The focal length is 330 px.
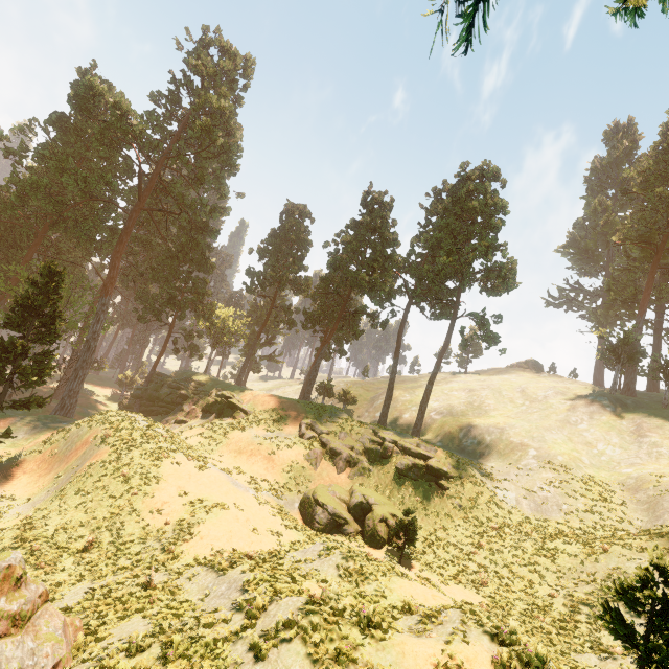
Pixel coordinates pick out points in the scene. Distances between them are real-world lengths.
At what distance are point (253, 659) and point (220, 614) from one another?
8.87ft

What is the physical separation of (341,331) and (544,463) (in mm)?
26800

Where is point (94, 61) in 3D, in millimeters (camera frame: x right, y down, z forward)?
(-29987, -34169, 41812)

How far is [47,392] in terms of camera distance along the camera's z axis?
4741cm

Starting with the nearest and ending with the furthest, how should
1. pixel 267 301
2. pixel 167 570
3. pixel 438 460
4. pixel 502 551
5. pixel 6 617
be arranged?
pixel 6 617
pixel 167 570
pixel 502 551
pixel 438 460
pixel 267 301

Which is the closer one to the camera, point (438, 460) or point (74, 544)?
point (74, 544)

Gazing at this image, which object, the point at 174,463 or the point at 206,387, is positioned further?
the point at 206,387

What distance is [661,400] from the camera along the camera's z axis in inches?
1773

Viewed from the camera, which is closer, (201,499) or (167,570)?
(167,570)

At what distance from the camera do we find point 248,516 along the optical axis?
2122cm

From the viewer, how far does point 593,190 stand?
255 ft

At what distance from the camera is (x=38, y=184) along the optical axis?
3384cm

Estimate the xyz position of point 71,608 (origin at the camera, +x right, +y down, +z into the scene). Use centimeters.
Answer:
(-968, 1011, 1232)

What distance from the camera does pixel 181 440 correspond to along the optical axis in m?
27.5

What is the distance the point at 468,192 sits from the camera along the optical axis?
4131 centimetres

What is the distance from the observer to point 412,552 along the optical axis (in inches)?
928

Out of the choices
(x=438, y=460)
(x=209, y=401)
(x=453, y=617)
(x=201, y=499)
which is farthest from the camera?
(x=209, y=401)

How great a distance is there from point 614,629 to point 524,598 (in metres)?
13.0

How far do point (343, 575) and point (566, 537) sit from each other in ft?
63.3

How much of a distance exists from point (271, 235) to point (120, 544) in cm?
4288

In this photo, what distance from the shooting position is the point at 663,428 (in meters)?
35.2

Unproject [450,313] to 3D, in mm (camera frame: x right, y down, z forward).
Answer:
(15561, -2887, 45062)

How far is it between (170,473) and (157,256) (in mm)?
39788
